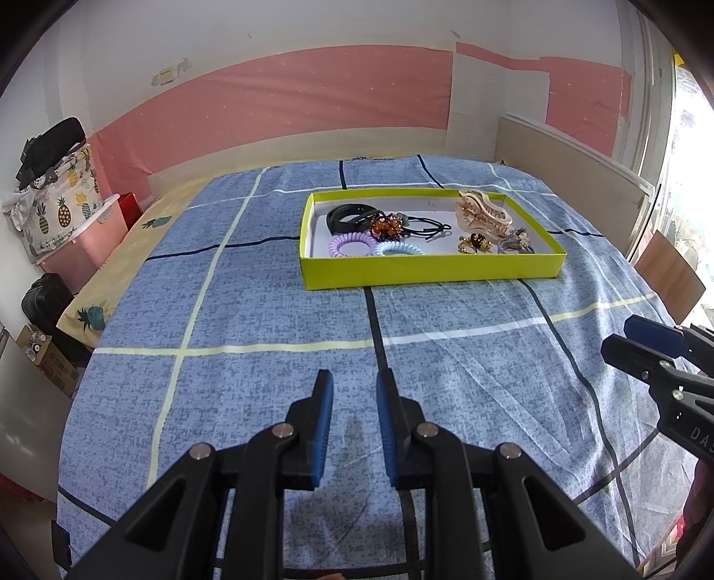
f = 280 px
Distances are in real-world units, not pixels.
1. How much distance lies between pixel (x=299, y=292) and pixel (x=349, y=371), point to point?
3.6 inches
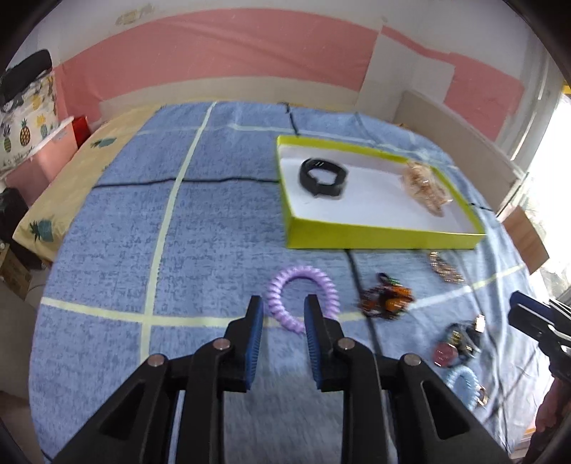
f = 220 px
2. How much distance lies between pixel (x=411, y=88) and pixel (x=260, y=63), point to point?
38.4 inches
